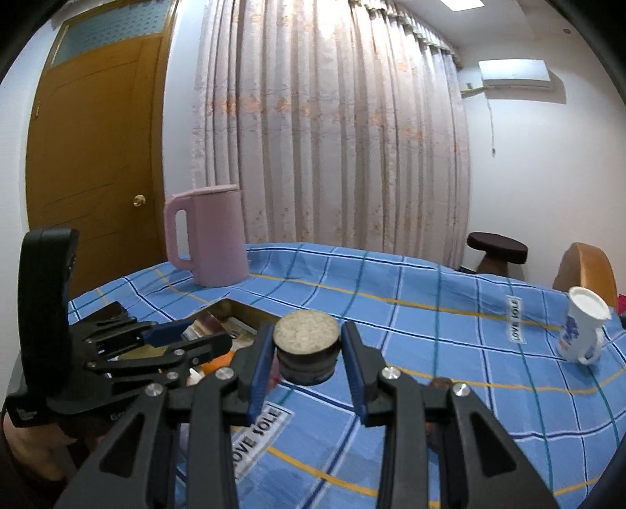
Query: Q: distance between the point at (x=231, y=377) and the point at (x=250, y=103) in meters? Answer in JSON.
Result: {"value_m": 1.221}
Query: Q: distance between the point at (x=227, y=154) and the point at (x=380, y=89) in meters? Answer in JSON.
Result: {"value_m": 1.125}
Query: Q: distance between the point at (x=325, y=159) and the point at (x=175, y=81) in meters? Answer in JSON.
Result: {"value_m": 0.943}
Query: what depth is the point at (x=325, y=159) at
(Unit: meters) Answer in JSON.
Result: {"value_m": 1.261}
